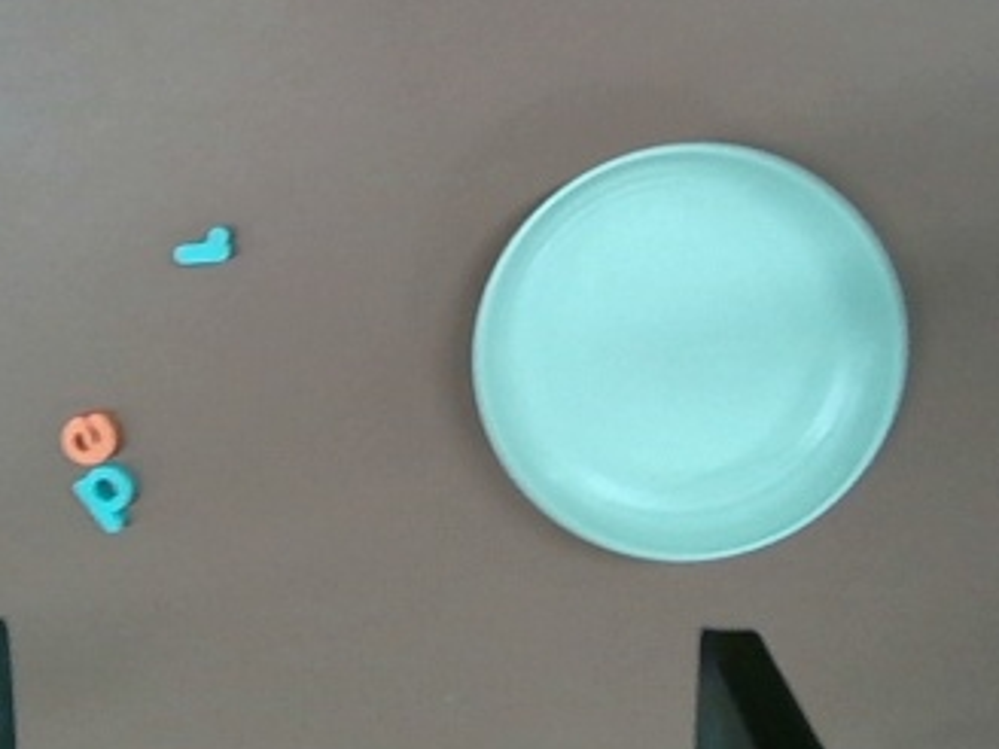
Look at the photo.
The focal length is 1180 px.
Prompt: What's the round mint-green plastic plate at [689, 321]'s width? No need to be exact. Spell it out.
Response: Eight inches

